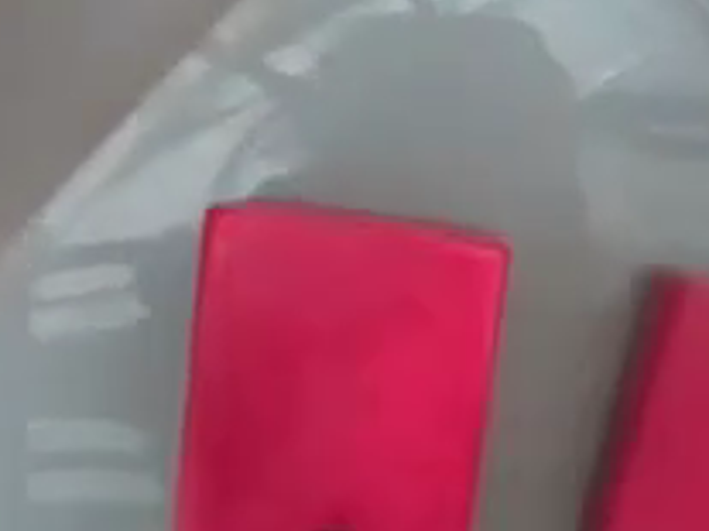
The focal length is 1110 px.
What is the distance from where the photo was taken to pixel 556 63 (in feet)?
0.474

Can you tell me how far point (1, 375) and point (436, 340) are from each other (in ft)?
0.210

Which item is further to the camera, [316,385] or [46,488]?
[46,488]

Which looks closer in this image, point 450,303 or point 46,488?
point 450,303

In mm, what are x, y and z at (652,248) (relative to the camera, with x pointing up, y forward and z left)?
(2, 145, -40)

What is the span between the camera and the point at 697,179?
0.473 feet

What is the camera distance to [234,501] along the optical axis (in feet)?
0.382

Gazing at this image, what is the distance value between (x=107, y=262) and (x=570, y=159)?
6.1 centimetres

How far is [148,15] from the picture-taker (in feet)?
0.433

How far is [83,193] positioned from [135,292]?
0.014m

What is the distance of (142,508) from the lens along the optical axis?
149 mm

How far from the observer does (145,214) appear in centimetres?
14.7

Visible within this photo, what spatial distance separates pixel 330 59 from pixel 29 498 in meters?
0.069

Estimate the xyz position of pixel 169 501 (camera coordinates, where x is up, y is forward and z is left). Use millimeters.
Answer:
(-32, 148, 24)

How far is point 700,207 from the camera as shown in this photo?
0.474 ft

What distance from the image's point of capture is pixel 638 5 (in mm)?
144

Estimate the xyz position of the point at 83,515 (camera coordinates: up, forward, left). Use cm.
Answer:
(-3.3, 14.9, 3.6)

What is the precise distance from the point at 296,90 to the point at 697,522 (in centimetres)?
7.3

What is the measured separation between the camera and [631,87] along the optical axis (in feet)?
0.472
